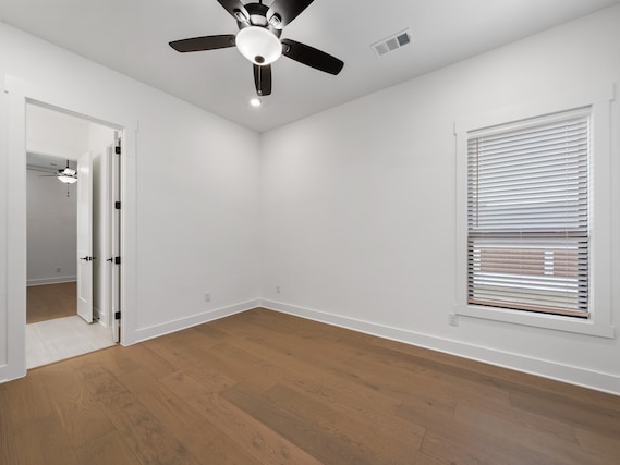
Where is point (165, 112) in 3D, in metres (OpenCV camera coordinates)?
(-1.77, -1.47, 3.31)

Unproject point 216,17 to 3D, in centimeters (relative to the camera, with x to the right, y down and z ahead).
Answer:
(-74, -171, 213)

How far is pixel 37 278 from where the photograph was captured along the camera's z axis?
6.83 meters

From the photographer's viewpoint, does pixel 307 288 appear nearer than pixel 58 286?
Yes

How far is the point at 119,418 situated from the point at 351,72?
3.57m

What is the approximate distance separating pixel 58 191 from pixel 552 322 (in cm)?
1028

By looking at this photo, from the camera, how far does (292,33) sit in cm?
226

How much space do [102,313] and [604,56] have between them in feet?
19.4

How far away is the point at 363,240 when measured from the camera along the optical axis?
329 cm

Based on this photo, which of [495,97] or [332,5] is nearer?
[332,5]

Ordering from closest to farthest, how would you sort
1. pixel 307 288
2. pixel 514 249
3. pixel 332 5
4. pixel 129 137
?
pixel 332 5
pixel 514 249
pixel 129 137
pixel 307 288

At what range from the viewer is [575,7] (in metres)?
1.93

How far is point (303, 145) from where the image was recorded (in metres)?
3.93

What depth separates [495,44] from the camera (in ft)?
7.65

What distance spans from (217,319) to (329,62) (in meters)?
3.43

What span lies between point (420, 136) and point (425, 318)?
78.2 inches

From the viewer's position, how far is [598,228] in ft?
6.38

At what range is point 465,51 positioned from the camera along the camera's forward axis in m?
2.44

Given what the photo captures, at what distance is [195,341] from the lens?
306 cm

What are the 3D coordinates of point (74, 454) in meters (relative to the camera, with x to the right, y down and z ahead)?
(-1.31, 1.25, 1.53)

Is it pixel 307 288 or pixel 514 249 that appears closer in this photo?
pixel 514 249

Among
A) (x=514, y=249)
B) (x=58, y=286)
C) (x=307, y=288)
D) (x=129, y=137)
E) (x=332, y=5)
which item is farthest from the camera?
(x=58, y=286)

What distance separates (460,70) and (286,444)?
349 cm
